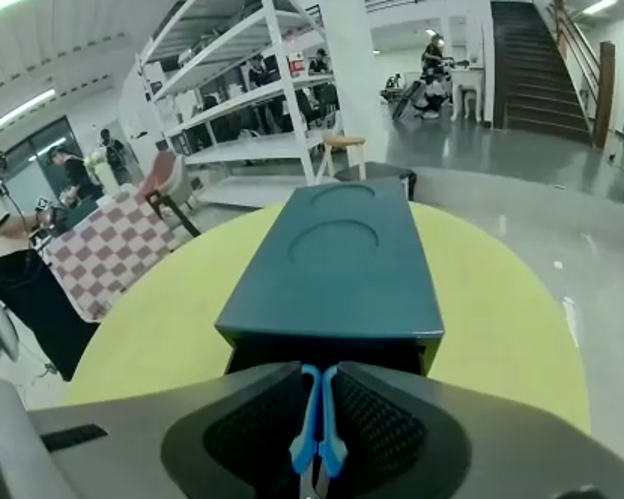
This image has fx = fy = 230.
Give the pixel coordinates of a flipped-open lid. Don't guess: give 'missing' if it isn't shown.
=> missing
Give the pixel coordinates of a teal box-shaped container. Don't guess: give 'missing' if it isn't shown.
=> (331,256)
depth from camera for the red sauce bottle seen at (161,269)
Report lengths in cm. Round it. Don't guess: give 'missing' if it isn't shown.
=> missing
